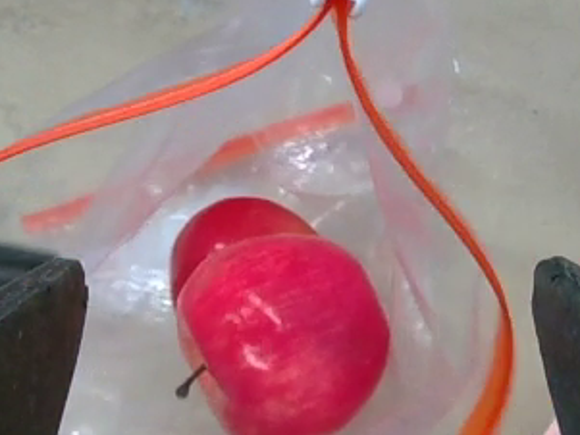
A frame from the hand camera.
Q1. farther from camera: the surface at x=31, y=47 than the surface at x=421, y=351? Return a boolean.
A1. True

Q2. How far back from the lens is the surface at x=274, y=308, in cm? A rough figure will do.
A2. ~26 centimetres

Q3. Tell me the distance between the surface at x=31, y=47 and the surface at x=43, y=324. Answer in cm. A rough figure will do.
A3. ~48 centimetres

Q4. Guess how far the surface at x=500, y=335 is from the lens. Answer in cm. A rough figure will do.
A4. ~36 centimetres

Q5. Can you see whether the surface at x=455, y=62 or the surface at x=54, y=20 is farther from the camera?
A5. The surface at x=54, y=20

Q6. camera to the surface at x=43, y=324 distance pls
Answer in cm. A rough figure will do.
A6. ~13 centimetres

